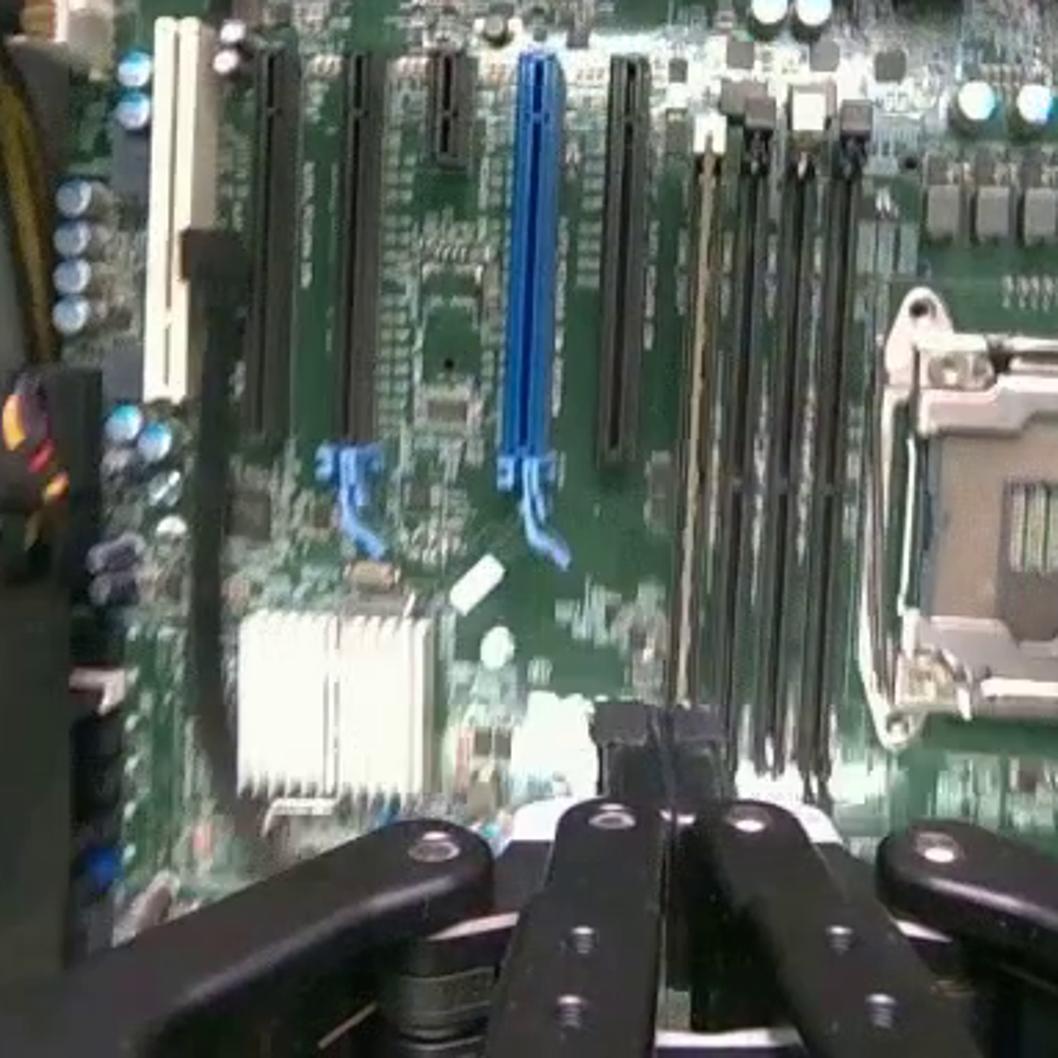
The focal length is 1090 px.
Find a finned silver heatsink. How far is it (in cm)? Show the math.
Position in the image: (338, 700)
Endpoints: (238, 702), (432, 706)
Apparent size = √((432 - 238)² + (706 - 702)²) = 194 px
Real size ≈ 4.5 cm
Distance = focal length · real size / apparent size = 1090 · 4.5 / 194 = 25.3 cm
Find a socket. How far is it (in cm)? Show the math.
Position in the image: (1042, 534)
Endpoints: (1034, 719), (1056, 338)
Apparent size = √((1056 - 1034)² + (719 - 338)²) = 382 px
Real size ≈ 8.4 cm
Distance = focal length · real size / apparent size = 1090 · 8.4 / 382 = 24.0 cm
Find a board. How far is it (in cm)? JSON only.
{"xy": [432, 366], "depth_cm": 25.4}
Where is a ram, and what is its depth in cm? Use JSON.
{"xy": [700, 424], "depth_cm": 24.7}
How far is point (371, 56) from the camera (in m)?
0.25
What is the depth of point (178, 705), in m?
0.26
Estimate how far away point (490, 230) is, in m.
0.25
